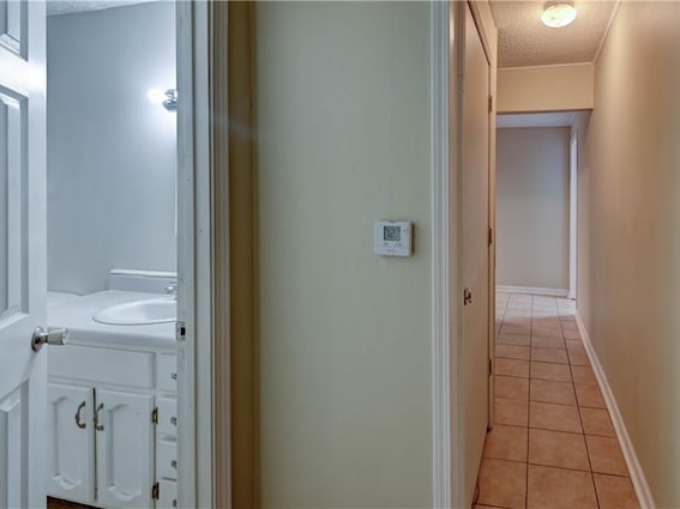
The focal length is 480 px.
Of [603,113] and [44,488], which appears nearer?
[44,488]

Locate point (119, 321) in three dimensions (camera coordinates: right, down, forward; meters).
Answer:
(-0.89, 0.27, 1.91)

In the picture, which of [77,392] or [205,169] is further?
[77,392]

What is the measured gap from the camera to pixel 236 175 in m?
1.46

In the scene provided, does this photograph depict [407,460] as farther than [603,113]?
No

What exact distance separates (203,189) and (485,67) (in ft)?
5.18

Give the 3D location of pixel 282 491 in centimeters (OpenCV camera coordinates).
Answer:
(-19, 78, 156)

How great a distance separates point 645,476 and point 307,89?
79.8 inches

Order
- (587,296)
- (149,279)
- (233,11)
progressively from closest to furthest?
(233,11) < (149,279) < (587,296)

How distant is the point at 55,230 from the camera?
248cm

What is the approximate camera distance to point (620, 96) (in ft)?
8.66

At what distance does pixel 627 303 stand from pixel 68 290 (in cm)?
288

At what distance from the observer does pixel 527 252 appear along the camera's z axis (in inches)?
265

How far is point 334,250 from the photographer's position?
147cm

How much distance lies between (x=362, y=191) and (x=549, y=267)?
597cm

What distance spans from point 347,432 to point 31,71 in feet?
4.27

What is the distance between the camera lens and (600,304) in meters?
3.45

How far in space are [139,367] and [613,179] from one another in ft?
9.06

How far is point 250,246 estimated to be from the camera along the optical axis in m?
1.54

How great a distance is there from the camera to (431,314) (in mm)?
1371

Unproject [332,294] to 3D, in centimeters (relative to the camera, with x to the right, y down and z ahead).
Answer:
(-2, 12, 147)

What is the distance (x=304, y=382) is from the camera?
151 cm

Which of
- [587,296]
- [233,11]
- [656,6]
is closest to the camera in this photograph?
[233,11]
